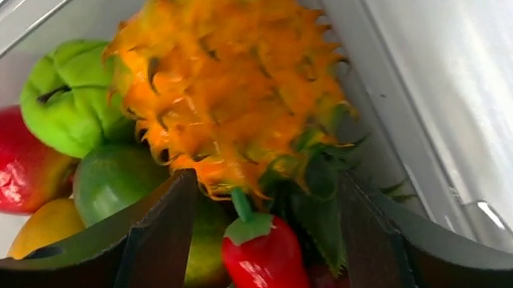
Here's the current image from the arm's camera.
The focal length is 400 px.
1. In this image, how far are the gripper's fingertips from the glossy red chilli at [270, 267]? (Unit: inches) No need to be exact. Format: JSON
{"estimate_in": 2}
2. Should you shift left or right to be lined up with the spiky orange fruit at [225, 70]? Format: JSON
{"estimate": "left"}
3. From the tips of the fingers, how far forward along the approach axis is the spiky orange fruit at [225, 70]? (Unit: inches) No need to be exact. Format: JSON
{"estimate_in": 1}
